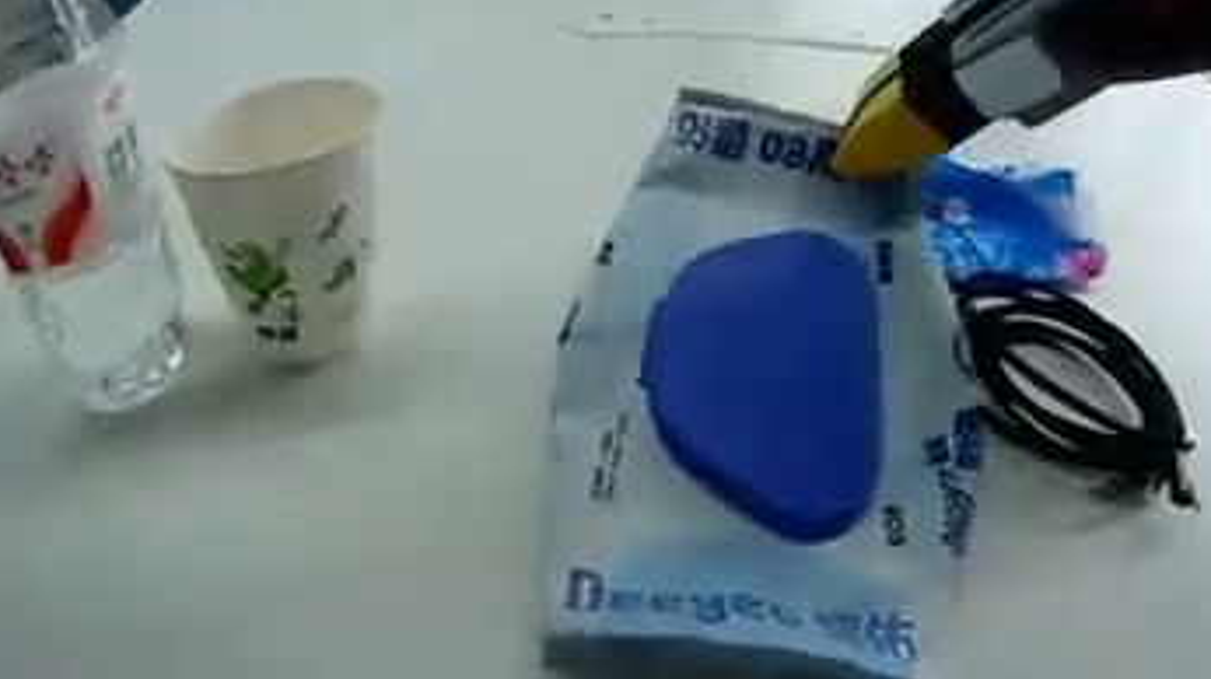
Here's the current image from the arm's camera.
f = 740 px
Could you tell me the width of the blue wipes packet seen at (663, 575)?
A. 13.7 centimeters
B. 22.9 centimeters
C. 8.2 centimeters
A
Please determine how far apart the paper cup seen at (271, 180) and the blue wipes packet seen at (663, 575) are.
A. 73.4 centimeters
B. 33.4 centimeters
C. 15.2 centimeters
C
